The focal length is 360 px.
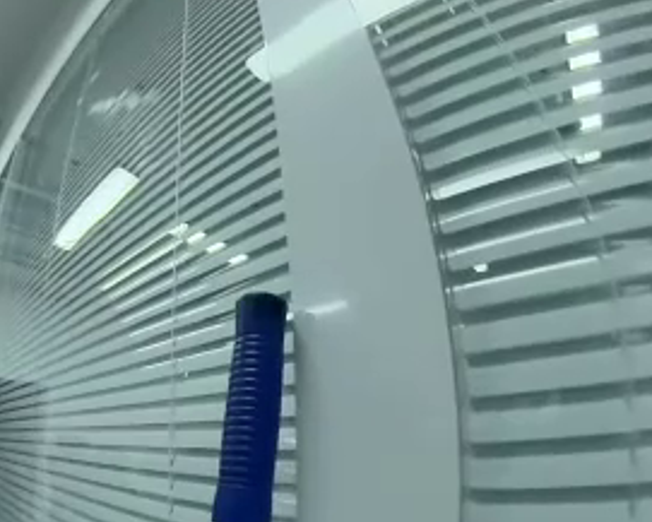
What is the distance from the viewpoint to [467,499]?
0.489 ft

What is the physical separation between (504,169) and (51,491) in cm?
60.6

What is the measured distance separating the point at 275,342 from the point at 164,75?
0.48 metres

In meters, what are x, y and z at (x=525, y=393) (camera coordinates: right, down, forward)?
(0.093, 0.053, 0.160)

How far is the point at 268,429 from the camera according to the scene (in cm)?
16.6

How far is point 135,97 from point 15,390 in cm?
61.1

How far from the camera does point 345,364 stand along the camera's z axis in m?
0.20

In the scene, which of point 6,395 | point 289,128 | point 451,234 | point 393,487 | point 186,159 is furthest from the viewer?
point 6,395

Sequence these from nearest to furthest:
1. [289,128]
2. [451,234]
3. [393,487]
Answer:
[393,487] → [451,234] → [289,128]

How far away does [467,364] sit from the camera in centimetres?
17.6

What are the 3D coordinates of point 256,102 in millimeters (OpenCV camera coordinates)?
(-57, -149, 343)

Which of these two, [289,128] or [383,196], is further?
[289,128]

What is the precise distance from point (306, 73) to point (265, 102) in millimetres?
50

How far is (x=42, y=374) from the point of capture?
450mm

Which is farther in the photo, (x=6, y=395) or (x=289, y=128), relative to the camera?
(x=6, y=395)

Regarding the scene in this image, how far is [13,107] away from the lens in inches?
73.30

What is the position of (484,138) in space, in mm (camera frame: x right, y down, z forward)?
(90, -70, 217)

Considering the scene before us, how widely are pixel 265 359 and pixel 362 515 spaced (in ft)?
0.32

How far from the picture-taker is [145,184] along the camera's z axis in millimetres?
414

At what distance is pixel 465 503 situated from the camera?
0.486ft

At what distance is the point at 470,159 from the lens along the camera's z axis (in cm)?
21.6

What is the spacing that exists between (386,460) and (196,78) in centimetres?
45.9

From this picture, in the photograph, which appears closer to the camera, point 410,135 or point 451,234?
point 451,234
